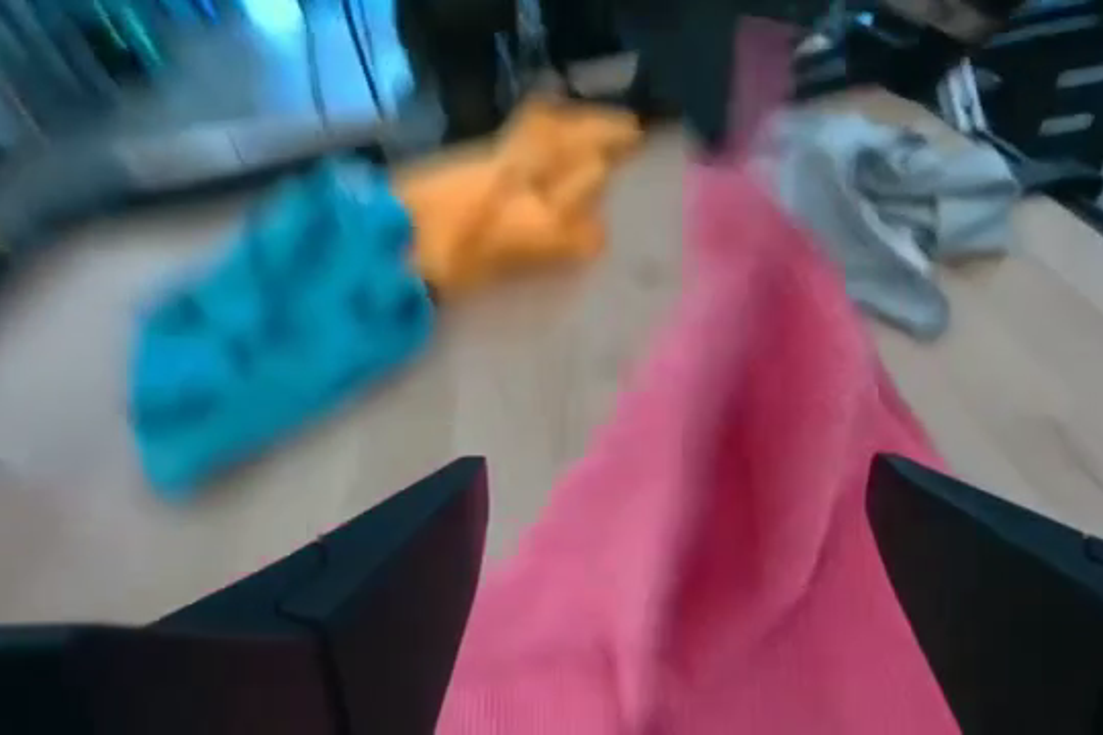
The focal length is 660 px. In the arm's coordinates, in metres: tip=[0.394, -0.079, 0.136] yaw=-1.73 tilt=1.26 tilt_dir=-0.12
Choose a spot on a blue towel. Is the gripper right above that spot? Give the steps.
Blue towel: at (270, 335)
Where the gripper would land: below the picture
Gap right in the picture ≈ -0.228 m
Gap up in the picture ≈ 0.234 m
Picture right, in the arm's axes = (cos(yaw), sin(yaw)) = (cos(-1.73), sin(-1.73)) = (-0.159, -0.987)
Picture up, in the arm's axes = (-sin(yaw), cos(yaw)) = (0.987, -0.159)
Move = gap right * picture right + gap up * picture up = -0.228 * (-0.159, -0.987) + 0.234 * (0.987, -0.159) = (0.267, 0.188) m
Goal = tip + move = (0.394, -0.079) + (0.267, 0.188) = (0.661, 0.109) m
Distance to move = sqrt(0.267^2 + 0.188^2) = 0.327 m
Lined up (within 0.02 m)? 0.327 >= 0.02, so no
